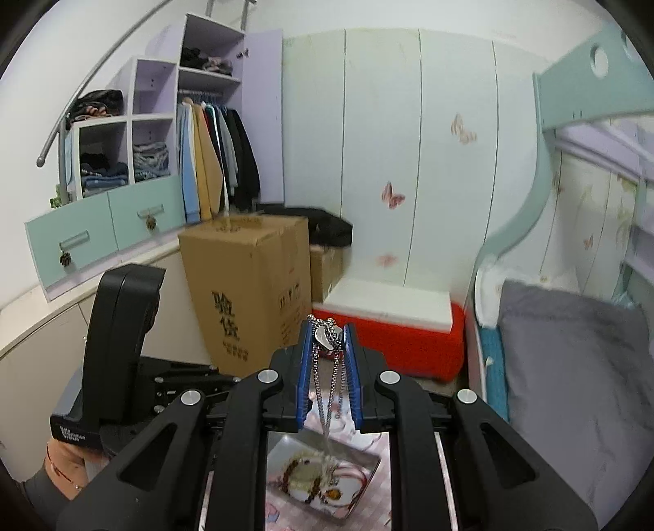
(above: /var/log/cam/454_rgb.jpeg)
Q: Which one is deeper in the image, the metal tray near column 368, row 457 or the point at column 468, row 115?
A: The more distant is the point at column 468, row 115.
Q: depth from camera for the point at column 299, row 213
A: It's 1.254m away.
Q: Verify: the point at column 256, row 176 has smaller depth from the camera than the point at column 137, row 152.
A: No.
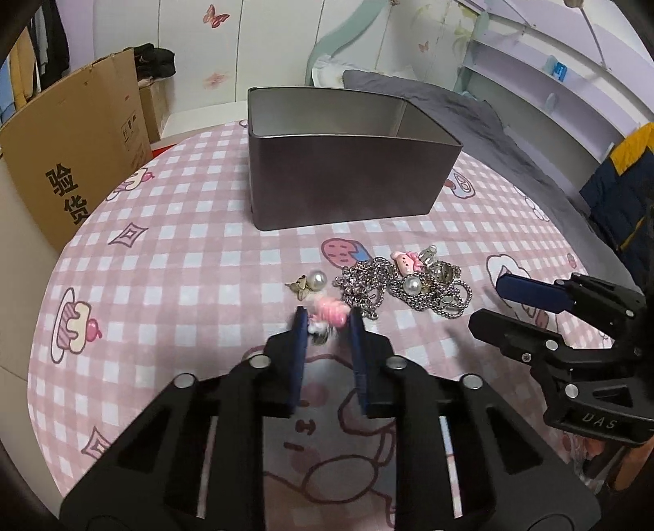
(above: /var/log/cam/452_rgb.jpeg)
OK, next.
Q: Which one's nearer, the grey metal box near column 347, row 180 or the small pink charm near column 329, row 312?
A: The small pink charm is nearer the lens.
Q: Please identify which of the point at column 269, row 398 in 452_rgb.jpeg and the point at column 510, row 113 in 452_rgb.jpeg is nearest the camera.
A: The closer one is the point at column 269, row 398 in 452_rgb.jpeg.
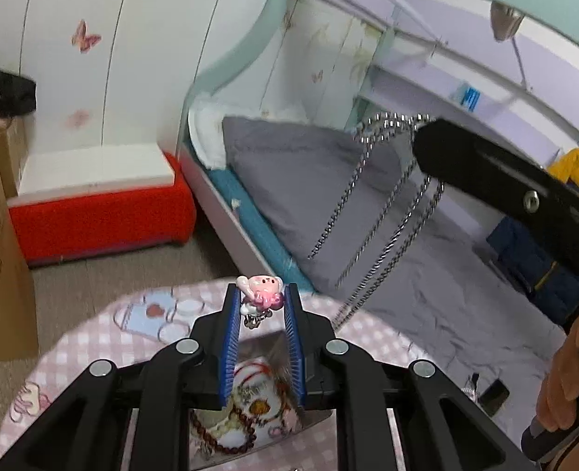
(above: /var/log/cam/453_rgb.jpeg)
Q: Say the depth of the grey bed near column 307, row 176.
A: Roughly 1.091m from the viewpoint.
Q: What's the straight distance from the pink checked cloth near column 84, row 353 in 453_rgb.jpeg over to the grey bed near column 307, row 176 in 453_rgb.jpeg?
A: Estimated: 0.982m.
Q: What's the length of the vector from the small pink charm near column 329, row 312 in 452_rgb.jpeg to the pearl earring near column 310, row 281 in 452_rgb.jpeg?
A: Around 0.025m.
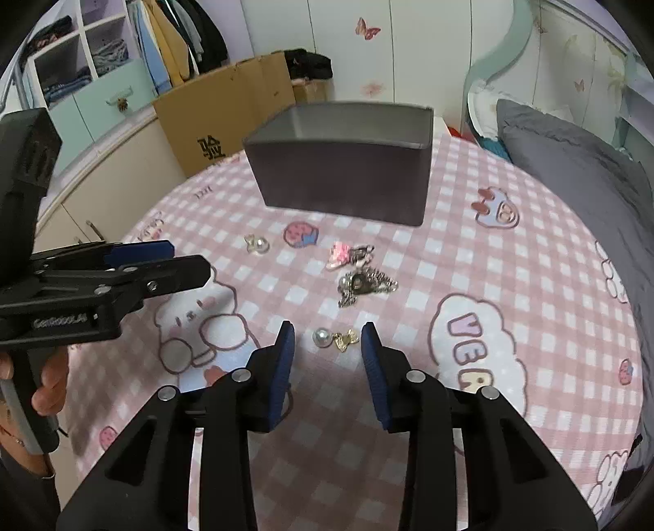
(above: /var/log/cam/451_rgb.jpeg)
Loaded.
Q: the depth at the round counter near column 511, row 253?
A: About 0.153m from the camera.
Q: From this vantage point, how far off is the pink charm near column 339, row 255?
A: It's 0.169m away.
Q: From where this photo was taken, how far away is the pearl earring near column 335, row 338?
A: It's 0.138m away.
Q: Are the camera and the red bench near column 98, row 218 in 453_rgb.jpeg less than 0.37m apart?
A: No.
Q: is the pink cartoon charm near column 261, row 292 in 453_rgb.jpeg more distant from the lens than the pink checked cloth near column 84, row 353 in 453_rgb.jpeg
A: No.
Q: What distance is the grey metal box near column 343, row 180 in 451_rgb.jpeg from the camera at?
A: The depth is 0.172m.
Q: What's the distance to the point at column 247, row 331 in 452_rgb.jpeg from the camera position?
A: Roughly 0.117m.
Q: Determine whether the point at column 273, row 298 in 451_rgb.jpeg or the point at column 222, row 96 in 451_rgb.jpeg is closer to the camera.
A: The point at column 273, row 298 in 451_rgb.jpeg is in front.
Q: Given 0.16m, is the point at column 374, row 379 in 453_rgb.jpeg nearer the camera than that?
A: Yes.
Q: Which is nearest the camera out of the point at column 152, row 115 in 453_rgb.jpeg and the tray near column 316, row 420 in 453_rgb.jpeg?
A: Pretty sure it's the tray near column 316, row 420 in 453_rgb.jpeg.
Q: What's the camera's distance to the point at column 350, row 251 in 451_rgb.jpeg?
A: Somewhere near 0.173m.
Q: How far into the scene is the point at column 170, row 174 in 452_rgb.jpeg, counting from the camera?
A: About 0.183m from the camera.
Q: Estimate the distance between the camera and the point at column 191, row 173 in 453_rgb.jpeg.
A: It's about 1.168m away.
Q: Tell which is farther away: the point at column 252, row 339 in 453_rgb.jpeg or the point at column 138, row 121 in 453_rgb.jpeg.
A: It would be the point at column 138, row 121 in 453_rgb.jpeg.
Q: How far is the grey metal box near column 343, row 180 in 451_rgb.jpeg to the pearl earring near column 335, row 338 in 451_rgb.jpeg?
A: It's about 0.107m.
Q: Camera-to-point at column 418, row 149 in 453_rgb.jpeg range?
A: Its depth is about 0.078m.
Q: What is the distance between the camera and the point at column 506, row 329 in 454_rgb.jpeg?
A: It's roughly 0.793m from the lens.
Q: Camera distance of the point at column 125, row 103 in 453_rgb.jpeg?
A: The depth is 0.967m.
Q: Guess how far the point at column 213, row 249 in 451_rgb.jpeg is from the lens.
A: 0.199m from the camera.
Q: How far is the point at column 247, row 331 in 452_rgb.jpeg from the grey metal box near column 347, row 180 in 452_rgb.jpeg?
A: ~0.101m
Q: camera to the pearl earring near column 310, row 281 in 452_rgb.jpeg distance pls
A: Roughly 0.140m.
